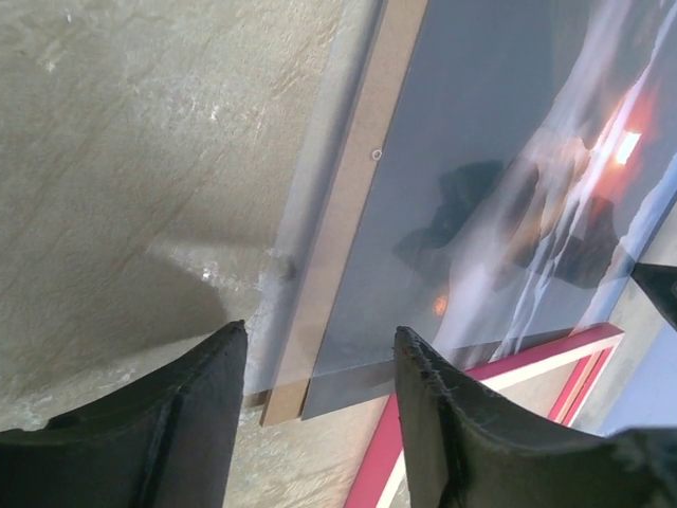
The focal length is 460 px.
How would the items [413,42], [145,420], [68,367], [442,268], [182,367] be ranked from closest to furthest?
[145,420] → [182,367] → [68,367] → [413,42] → [442,268]

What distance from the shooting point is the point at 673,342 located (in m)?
0.738

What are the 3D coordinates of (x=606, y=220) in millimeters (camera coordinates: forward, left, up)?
(320, -192, 24)

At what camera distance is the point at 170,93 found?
109mm

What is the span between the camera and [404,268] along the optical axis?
0.634 feet

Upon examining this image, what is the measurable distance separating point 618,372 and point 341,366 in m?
0.600

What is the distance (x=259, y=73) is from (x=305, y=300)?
0.260ft

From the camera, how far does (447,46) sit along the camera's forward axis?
0.153m

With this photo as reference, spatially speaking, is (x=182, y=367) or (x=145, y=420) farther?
(x=182, y=367)

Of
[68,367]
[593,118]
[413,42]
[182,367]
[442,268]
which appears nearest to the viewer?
[182,367]

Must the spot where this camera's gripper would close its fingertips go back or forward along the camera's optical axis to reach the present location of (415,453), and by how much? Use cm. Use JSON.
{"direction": "back", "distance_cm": 4.0}

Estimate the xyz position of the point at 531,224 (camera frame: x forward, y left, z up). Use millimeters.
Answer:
(247, -106, 16)

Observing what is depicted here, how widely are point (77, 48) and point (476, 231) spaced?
0.569 feet

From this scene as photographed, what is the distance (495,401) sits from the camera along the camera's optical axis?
0.283 ft

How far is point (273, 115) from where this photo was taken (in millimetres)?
128

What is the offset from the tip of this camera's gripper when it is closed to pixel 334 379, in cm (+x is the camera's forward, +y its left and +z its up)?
(4.9, -0.4, -2.9)

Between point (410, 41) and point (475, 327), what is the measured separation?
169 mm

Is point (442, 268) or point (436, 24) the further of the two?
point (442, 268)

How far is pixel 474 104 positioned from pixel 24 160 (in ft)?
0.483

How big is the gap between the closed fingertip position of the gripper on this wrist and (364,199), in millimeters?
49

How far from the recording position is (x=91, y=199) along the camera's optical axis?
0.108 meters

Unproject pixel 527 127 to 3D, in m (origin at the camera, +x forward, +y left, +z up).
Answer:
(0.204, -0.086, 0.057)

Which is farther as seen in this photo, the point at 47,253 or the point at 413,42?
the point at 413,42

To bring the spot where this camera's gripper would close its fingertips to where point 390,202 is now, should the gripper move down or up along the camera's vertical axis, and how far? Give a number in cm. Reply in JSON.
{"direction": "up", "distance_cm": 4.5}

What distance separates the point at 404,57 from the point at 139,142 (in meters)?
0.085

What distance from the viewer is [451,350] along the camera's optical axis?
0.826 ft

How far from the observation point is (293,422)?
20.0 centimetres
